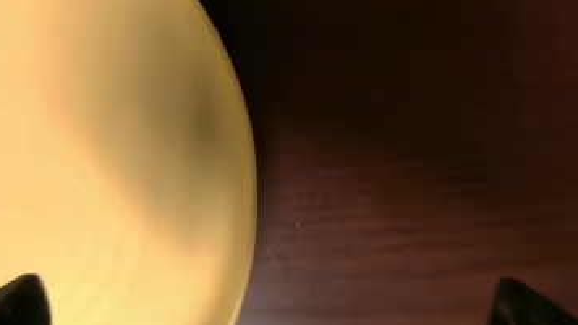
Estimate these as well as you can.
> what depth is the spot at (x=476, y=256) at
18.9 cm
> What's the straight distance from the spot at (x=476, y=256) over to the spot at (x=259, y=33)?
10.8 cm
> For this image, determine the depth of the spot at (x=326, y=246).
18.5 cm
> Is the spot at (x=476, y=170) farther from the camera than the spot at (x=5, y=117), or is it the other way around?
the spot at (x=476, y=170)
> Can you measure the spot at (x=476, y=170) to the spot at (x=525, y=147)?
1.9 cm
> Please compute the straight-line distance between the spot at (x=12, y=52) and the spot at (x=326, y=246).
12.1 cm
> Compare the spot at (x=525, y=147) with the spot at (x=12, y=52): which one is closer to the camera?
the spot at (x=12, y=52)
